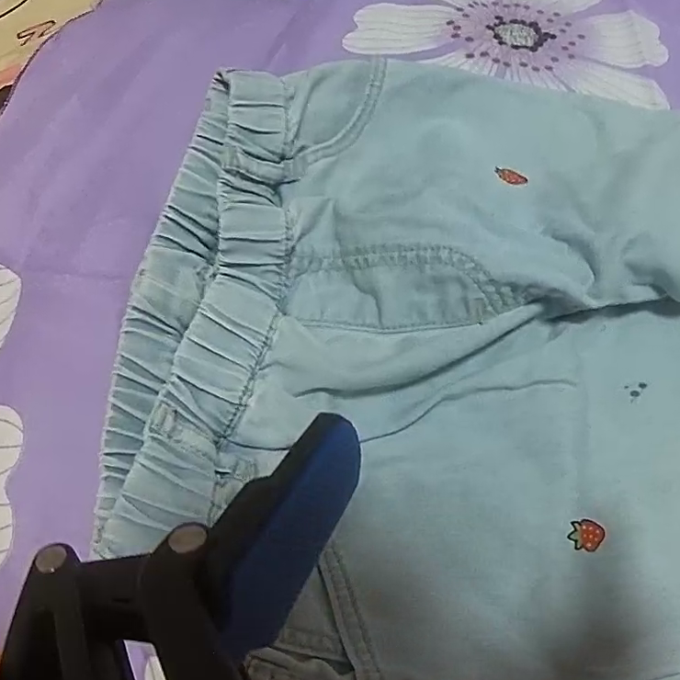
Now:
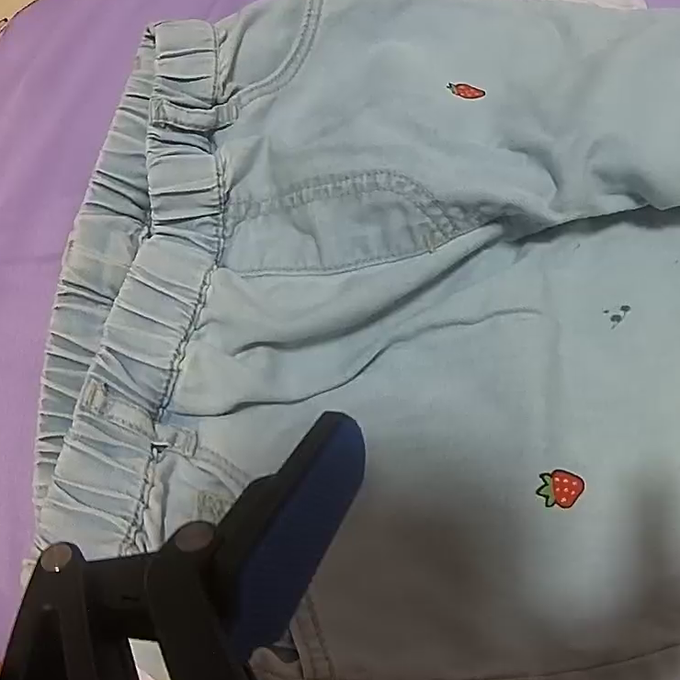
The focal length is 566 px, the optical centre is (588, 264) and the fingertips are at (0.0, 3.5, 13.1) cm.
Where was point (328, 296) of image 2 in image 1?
[387, 353]
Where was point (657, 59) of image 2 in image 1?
out of view
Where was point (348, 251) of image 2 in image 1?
[406, 314]
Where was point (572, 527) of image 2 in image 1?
[593, 567]
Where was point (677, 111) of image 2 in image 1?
out of view
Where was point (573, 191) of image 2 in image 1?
[608, 281]
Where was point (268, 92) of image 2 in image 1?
[331, 154]
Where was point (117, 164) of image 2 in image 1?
[187, 201]
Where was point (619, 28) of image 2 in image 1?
[647, 127]
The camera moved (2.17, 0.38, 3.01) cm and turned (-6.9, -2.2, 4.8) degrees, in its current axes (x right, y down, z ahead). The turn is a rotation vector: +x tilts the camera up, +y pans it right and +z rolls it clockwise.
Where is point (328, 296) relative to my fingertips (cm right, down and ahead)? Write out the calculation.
In image 1: (387, 353)
Lens distortion: too large to triangulate
Depth ≈ 16.7 cm
Right of the camera ≈ -8.3 cm
Down from the camera ≈ 1.0 cm
From the fingertips = (right, down, depth) - fingertips = (-8.3, 1.0, 16.7) - (0.0, 3.5, 13.1) = (-8.3, -2.5, 3.6) cm
Would closing now pinch that exact spot? no
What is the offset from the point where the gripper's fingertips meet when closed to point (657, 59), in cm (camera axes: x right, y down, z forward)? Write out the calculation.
In image 1: out of view, so can't triangulate
Depth ≈ 26.6 cm
Right of the camera ≈ 3.4 cm
Down from the camera ≈ -10.2 cm
From the fingertips = (right, down, depth) - fingertips = (3.4, -10.2, 26.6) - (0.0, 3.5, 13.1) = (3.4, -13.7, 13.5) cm
Would closing now pinch that exact spot? no
